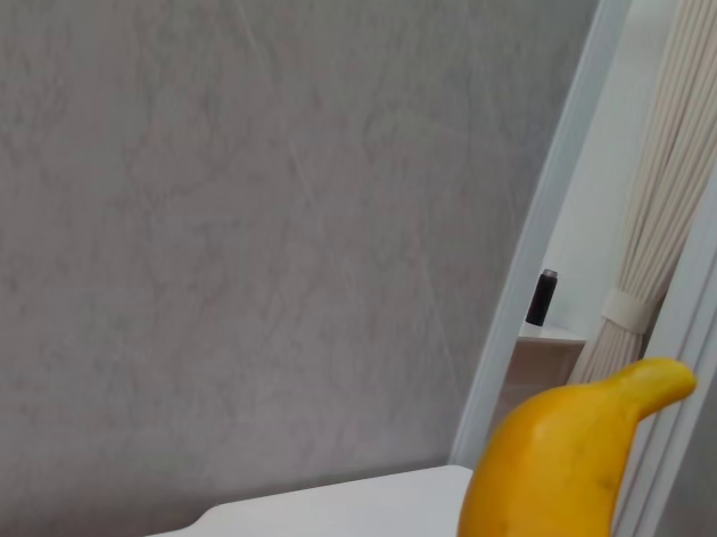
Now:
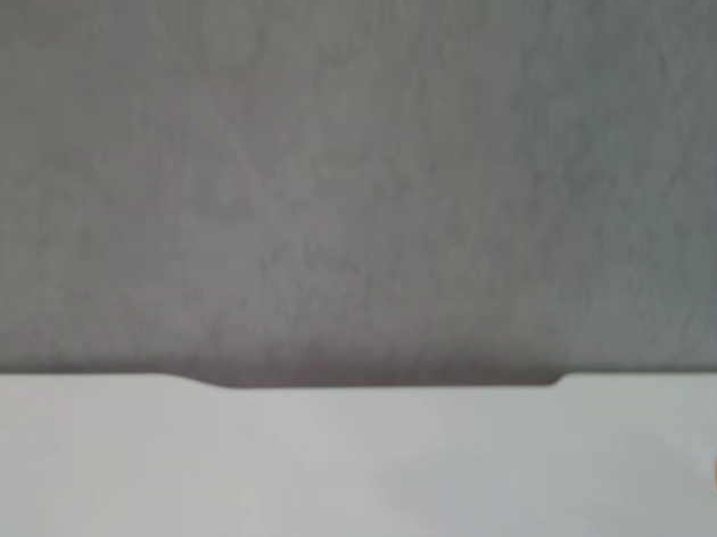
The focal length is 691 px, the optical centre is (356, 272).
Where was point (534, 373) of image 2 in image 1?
[176, 508]
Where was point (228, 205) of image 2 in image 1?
out of view
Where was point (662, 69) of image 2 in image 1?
[292, 177]
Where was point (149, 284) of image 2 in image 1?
out of view
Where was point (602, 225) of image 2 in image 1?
[242, 338]
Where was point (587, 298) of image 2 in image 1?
[233, 416]
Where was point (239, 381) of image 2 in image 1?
out of view
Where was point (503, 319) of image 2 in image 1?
[130, 453]
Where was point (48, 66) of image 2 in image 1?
out of view
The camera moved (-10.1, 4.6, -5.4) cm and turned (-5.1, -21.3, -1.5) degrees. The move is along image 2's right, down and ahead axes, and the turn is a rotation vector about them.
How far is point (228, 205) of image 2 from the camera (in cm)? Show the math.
In image 1: out of view, so can't triangulate
Depth: about 48.2 cm
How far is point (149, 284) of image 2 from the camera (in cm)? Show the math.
In image 1: out of view, so can't triangulate
Depth: about 48.4 cm
